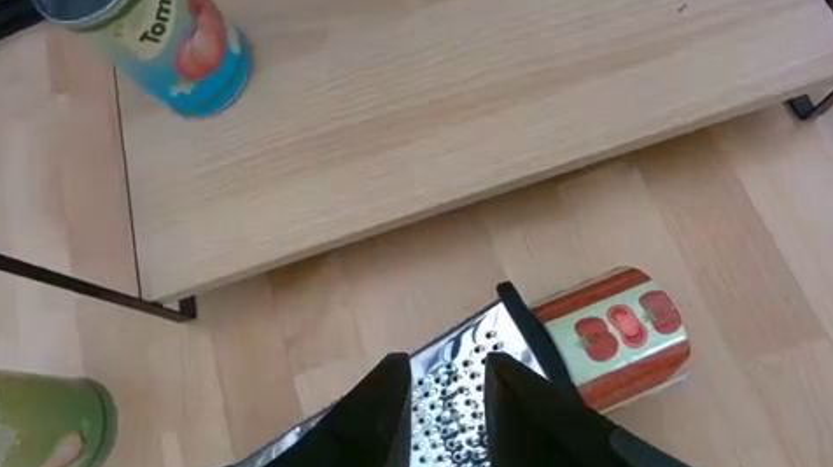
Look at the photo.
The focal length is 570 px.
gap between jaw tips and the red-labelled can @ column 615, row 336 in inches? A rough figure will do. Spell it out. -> six inches
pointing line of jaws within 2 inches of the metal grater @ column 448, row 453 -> no
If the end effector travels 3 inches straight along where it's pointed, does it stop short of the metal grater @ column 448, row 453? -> yes
